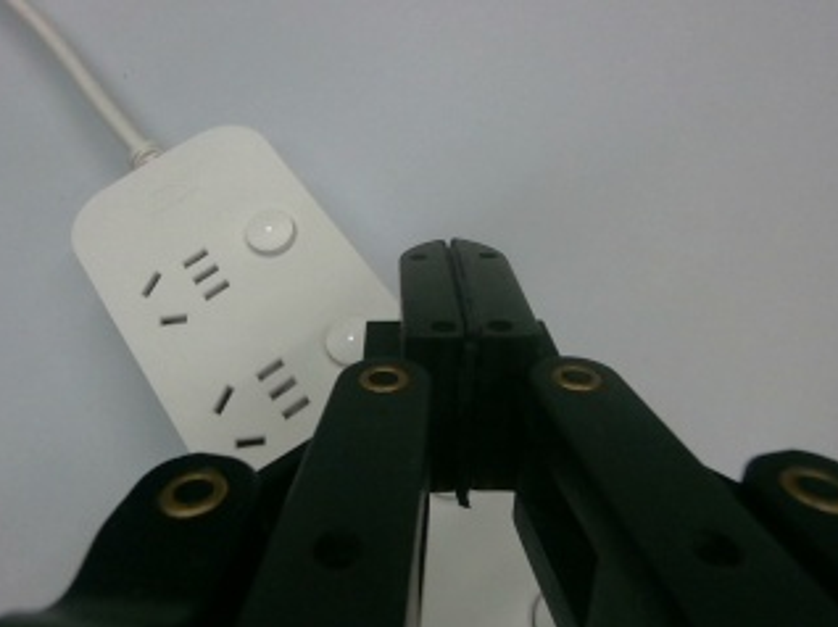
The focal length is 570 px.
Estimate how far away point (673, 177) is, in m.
0.208
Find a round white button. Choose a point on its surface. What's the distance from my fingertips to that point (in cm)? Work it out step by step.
Where the fingertips would meet: at (434, 291), depth ~ 10.8 cm
Round white button: at (270, 233), depth ~ 17.0 cm
Forward = object depth - fingertip depth = 17.0 - 10.8 = 6.2 cm
Right of the fingertips ~ -4.6 cm
Down from the fingertips ~ -2.0 cm
Straight-line distance = sqrt(forward**2 + right**2 + down**2) = sqrt(6.2**2 + (-4.6)**2 + (-2.0)**2) = 8.0 cm
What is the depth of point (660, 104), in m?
0.221
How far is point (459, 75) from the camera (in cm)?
23.2
